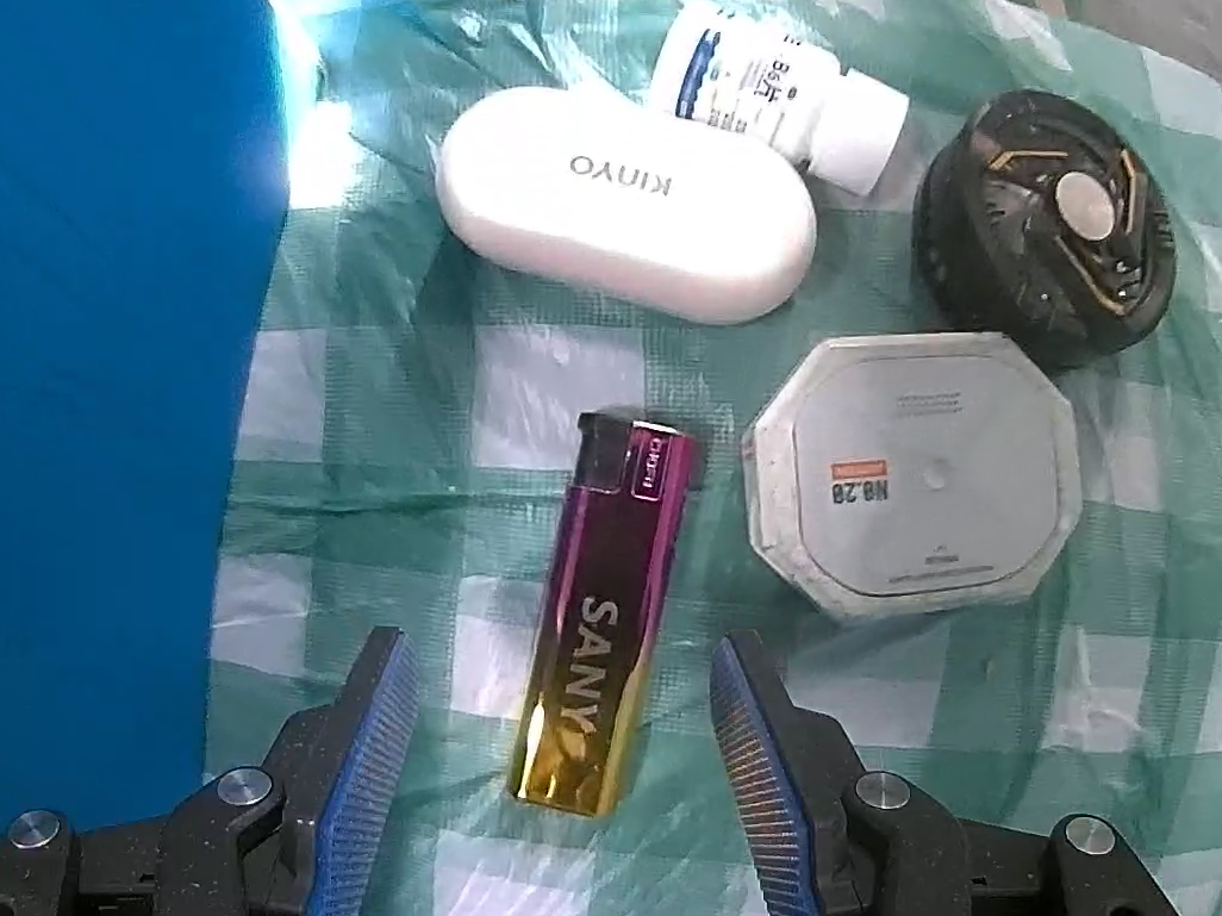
<question>how wide the purple-gold lighter at <610, 611> is, in centimeters?</question>
<answer>2.3</answer>
<question>So how far is the white-blue bottle at <771, 93> from the grey octagonal box at <914, 474>, in centimeters?</question>
<answer>7.7</answer>
<question>Say how far the purple-gold lighter at <610, 611> is from the white oval case at <628, 223>. Measure in centimeters.</question>
<answer>7.1</answer>
<question>Report the depth value at the white oval case at <628, 223>. Measure in centimeters.</question>
<answer>12.5</answer>
